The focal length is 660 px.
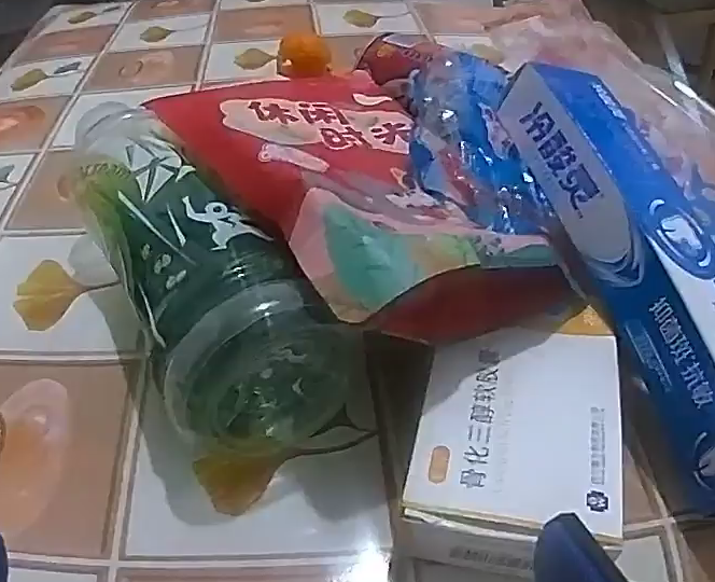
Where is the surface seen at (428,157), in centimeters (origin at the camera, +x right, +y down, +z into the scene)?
(3.0, -5.5, 26.8)

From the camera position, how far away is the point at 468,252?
0.674 feet

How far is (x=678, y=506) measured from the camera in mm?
222

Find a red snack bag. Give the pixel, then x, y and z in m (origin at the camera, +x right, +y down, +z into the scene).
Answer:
(344, 197), at (-0.004, -0.032, 0.226)

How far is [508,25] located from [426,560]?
1.024 ft

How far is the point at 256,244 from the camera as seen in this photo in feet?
0.748

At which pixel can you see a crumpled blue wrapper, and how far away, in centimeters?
(462, 143), 27.4 centimeters

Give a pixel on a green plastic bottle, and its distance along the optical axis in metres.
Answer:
[227, 294], 0.200 metres

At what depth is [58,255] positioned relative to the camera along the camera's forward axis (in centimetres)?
32.2

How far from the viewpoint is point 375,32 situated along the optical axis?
1.907ft

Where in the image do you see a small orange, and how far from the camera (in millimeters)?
(306, 54), 479 millimeters

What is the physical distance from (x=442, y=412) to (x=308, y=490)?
5.6 centimetres

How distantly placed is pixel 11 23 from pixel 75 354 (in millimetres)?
1179

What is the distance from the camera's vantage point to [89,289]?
0.303 m

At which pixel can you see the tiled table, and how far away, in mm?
(12, 413), 242 mm

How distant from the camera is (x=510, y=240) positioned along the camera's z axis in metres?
0.223

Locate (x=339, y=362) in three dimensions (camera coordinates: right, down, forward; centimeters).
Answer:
(-0.6, 2.4, 22.4)

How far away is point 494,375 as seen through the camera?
0.749 ft

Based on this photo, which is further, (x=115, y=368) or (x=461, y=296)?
(x=115, y=368)

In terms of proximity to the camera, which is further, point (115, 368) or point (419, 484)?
point (115, 368)

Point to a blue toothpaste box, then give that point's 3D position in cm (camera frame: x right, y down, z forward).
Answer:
[667, 294], at (11.4, 0.0, 22.5)

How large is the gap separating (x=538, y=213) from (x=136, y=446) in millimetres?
185

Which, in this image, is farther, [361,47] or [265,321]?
[361,47]
